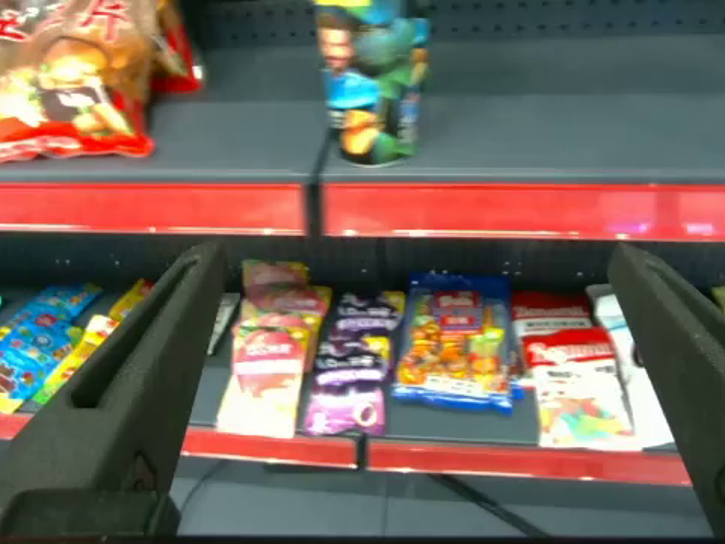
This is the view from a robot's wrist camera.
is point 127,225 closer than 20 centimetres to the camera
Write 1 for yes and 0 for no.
0
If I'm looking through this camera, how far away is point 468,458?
I'd estimate 65.6 centimetres.
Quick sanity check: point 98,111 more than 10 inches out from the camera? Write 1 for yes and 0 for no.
1
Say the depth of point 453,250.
I'd say 81.1 centimetres.
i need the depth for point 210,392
The depth is 74.8 centimetres.
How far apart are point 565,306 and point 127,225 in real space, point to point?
Close to 63.0 centimetres.
